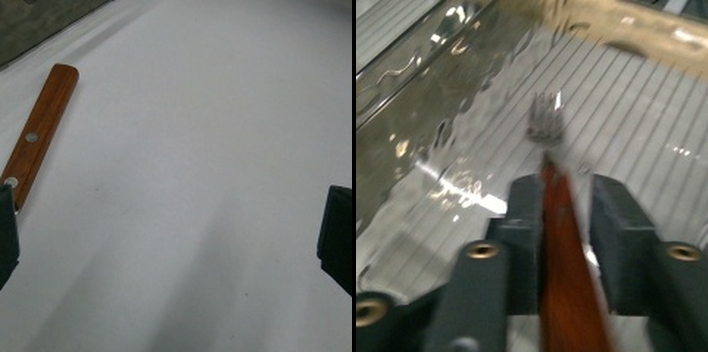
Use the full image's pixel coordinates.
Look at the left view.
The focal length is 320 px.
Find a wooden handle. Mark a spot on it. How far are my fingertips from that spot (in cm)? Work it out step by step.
Where the fingertips would meet: pixel (166, 197), depth ≈ 11.4 cm
Wooden handle: pixel (41, 125), depth ≈ 16.1 cm
Ahead = object depth − fingertip depth = 16.1 − 11.4 = 4.7 cm
Right of the fingertips ≈ -5.9 cm
Down from the fingertips ≈ -3.3 cm
Distance = √(ahead² + right² + down²) = √(4.7² + (-5.9)² + (-3.3)²) = 8.2 cm
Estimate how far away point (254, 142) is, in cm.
18.8
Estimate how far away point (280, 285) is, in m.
0.137
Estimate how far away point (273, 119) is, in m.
0.203
